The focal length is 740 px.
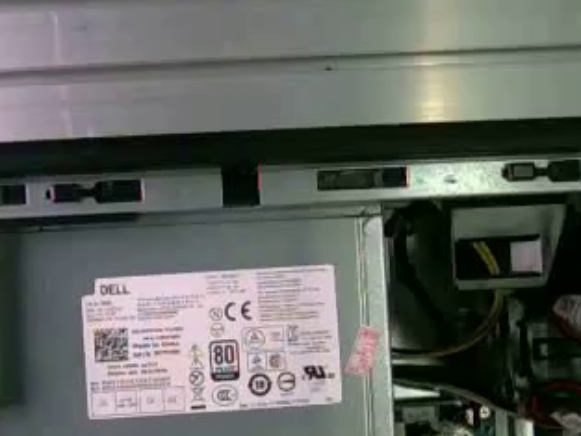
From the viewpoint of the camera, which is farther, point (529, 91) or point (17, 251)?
point (529, 91)

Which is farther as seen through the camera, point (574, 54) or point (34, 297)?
point (574, 54)

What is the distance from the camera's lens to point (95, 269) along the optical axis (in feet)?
0.711

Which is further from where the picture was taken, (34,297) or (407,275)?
(407,275)

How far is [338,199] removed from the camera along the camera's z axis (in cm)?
22.2

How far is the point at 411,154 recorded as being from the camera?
225mm

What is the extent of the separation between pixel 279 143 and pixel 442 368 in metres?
0.208

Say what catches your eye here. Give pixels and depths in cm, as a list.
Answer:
- power supply [192, 342]: 22.0 cm

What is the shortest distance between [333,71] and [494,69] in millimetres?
86

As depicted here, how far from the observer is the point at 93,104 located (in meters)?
0.376

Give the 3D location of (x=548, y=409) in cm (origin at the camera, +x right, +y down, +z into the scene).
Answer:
(11.5, 8.6, 34.4)

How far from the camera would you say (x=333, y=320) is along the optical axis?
0.227 metres

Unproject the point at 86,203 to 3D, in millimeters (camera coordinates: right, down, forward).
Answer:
(-59, -4, 209)

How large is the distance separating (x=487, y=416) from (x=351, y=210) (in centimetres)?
19.5

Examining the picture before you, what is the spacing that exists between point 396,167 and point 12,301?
12.1 centimetres

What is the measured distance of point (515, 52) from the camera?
0.415 metres

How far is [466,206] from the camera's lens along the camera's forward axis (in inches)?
9.31

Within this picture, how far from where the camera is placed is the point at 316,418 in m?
0.224
